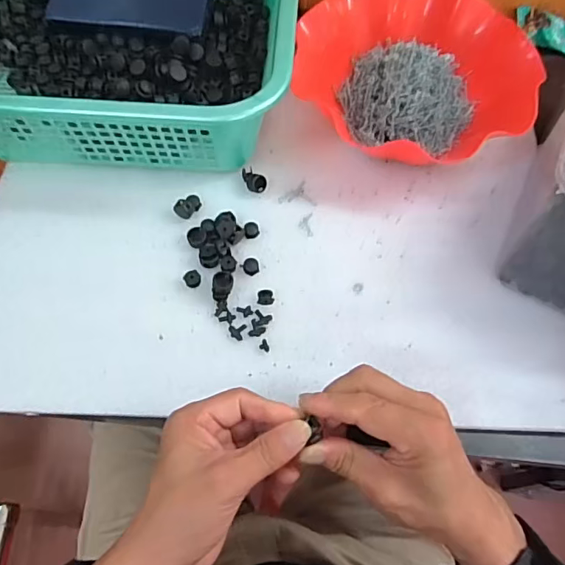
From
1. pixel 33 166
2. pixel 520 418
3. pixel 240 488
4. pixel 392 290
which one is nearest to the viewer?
pixel 240 488

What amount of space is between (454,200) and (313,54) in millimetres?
207

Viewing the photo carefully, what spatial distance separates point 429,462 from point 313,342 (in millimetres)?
141

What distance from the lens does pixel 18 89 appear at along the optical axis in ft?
1.651

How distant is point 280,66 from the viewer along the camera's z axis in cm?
40.0

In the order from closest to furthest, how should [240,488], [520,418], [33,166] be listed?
[240,488], [520,418], [33,166]

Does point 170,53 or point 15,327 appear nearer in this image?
point 15,327

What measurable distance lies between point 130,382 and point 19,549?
33.81 inches

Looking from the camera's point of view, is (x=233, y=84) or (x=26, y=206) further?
(x=233, y=84)

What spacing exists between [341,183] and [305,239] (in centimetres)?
7.1

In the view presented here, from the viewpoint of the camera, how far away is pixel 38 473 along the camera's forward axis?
105.7 cm

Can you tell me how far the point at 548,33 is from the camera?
578mm

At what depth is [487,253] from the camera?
0.446 meters

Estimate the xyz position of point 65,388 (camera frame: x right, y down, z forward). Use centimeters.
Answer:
(-16.8, 8.2, 38.6)

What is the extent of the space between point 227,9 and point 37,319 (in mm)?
375

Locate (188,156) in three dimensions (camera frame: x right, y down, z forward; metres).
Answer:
(-0.083, -0.111, 0.446)

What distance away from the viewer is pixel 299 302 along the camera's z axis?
420mm

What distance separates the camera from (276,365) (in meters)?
0.395

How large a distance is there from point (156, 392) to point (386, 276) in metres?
0.213

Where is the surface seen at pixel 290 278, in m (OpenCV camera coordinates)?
(0.007, -0.003, 0.430)

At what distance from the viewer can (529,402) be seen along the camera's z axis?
1.277 ft

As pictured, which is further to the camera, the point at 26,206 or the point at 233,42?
the point at 233,42

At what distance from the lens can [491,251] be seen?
0.446 m
